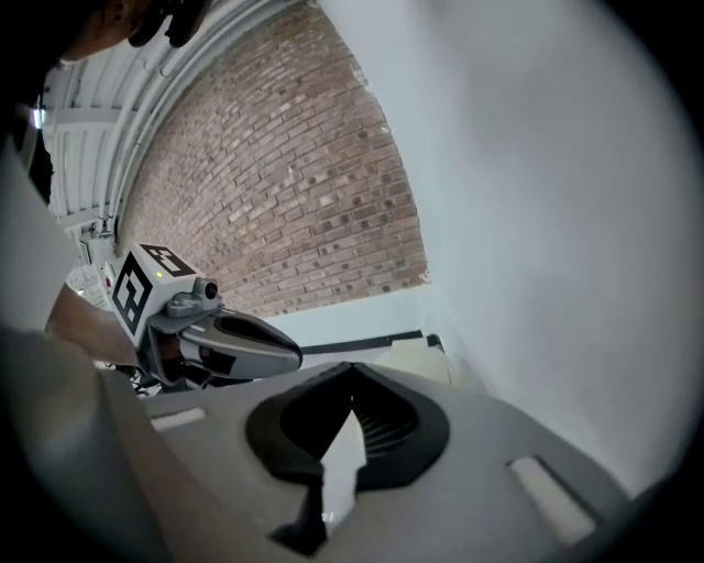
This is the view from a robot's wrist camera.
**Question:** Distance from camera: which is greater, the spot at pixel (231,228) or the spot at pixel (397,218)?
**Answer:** the spot at pixel (231,228)

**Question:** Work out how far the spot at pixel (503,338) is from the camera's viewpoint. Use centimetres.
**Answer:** 23.0 cm

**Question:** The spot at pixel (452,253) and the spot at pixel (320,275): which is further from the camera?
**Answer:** the spot at pixel (320,275)

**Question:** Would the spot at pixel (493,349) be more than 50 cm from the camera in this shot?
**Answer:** no

